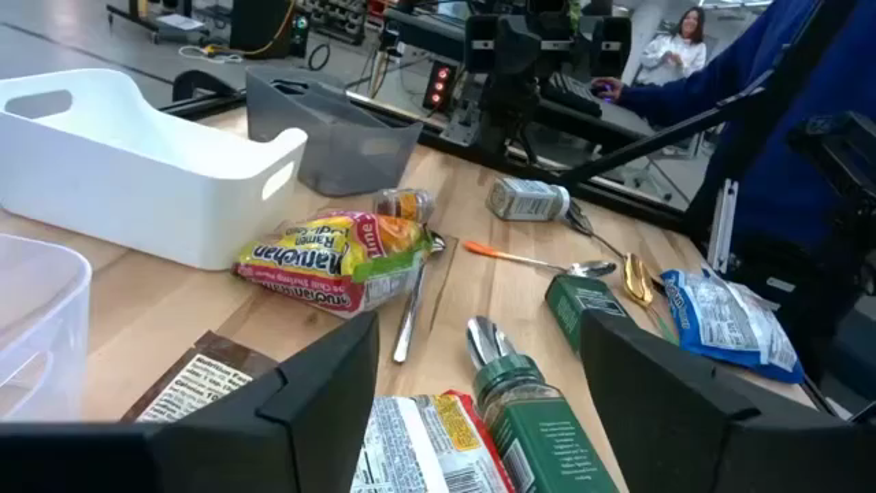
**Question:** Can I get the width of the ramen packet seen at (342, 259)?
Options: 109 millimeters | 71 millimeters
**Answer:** 71 millimeters

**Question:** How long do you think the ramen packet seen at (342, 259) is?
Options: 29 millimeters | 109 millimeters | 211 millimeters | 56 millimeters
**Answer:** 109 millimeters

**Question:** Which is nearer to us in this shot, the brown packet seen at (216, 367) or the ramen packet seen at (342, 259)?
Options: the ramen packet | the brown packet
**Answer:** the brown packet

